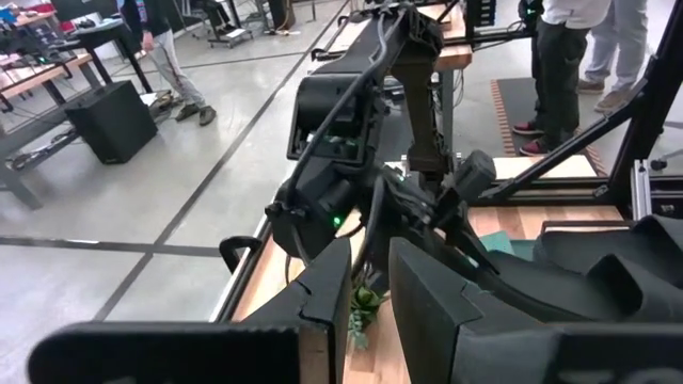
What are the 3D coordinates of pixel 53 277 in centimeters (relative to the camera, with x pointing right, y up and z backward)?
(-188.4, -54.0, -222.0)

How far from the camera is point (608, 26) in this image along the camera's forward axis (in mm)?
2252

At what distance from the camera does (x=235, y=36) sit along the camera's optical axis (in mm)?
5967

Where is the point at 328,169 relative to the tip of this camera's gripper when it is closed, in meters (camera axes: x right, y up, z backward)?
(-0.023, 0.040, -0.170)

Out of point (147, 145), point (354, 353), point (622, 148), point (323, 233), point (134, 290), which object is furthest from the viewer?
point (147, 145)

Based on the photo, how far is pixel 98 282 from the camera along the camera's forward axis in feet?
6.922

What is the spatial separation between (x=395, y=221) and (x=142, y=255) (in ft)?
7.896

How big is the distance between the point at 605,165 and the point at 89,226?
3150mm

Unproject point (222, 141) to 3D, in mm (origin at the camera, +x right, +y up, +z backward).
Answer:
(-1182, 523, -3363)

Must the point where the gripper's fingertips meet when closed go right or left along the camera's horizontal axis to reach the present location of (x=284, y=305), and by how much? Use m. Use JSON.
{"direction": "left", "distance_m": 0.021}

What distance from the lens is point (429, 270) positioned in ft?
0.268

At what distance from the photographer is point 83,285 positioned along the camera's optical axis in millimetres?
2118

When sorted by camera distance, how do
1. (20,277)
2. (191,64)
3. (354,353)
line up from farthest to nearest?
(191,64) > (20,277) > (354,353)

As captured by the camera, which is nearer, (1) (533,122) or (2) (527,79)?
(1) (533,122)

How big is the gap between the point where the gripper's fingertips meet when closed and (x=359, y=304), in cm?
45.2

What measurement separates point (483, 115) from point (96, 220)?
315.4 cm

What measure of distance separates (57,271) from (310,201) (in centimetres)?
277.8

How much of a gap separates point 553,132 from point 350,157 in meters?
2.260

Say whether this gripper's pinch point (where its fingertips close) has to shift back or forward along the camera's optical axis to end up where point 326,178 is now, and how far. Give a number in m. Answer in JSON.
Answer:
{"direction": "forward", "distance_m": 0.169}

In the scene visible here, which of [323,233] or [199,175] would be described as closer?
[323,233]

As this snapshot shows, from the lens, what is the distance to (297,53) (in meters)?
5.242

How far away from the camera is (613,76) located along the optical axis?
255.8 cm

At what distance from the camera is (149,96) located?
14.275 ft

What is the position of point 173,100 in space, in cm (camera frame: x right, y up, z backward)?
(-219.0, 121.1, -441.6)

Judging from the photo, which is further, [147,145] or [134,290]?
[147,145]

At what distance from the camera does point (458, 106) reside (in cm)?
294.1

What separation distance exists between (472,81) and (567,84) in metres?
1.476
